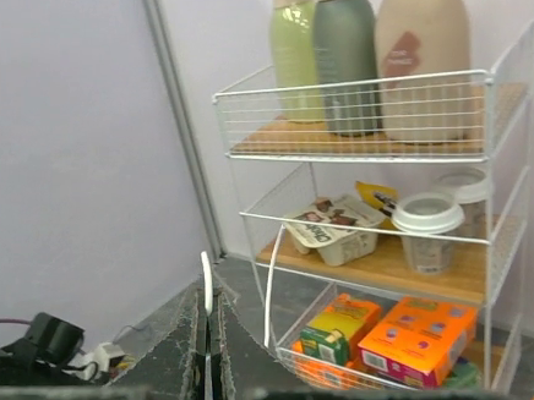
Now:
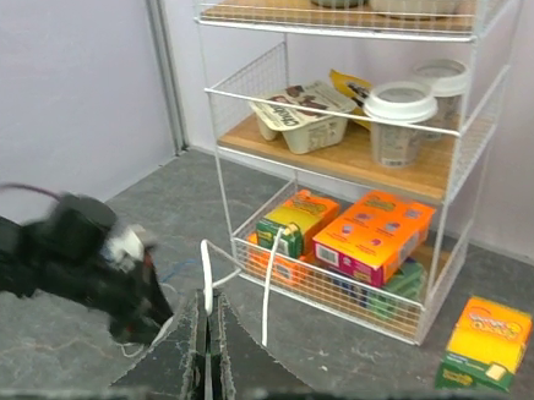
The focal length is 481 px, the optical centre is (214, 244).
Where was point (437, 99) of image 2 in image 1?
[463, 206]
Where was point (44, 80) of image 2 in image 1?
[90, 208]
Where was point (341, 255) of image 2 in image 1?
[388, 360]
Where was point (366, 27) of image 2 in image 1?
[384, 154]
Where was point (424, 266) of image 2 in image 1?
[477, 365]
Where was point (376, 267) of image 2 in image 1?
[427, 372]
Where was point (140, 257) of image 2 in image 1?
hidden
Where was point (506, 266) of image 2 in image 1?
out of view
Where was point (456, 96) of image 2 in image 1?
[480, 201]
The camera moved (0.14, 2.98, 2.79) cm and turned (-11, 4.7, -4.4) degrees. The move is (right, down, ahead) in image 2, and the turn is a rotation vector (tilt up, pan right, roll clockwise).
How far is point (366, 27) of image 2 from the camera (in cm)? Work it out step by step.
In image 1: (384, 154)
Lens distortion: small
Corrected for the turn = (384, 154) rotated by (11, -4.7, 4.4) degrees = (359, 70)
Parallax in y = 70 - 27 = 43 px
Pixels from centre = 70 - 244 = -174 px
Depth = (focal length * move down - pixels from centre * move ahead) / parallax = (481 * 2.98 - (-174) * 2.79) / 43 = (1433.38 - (-485.46)) / 43 = 1918.84 / 43 = 44.6 cm
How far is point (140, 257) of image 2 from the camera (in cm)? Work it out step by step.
In image 1: hidden, so can't triangulate
Depth ≈ 62.6 cm
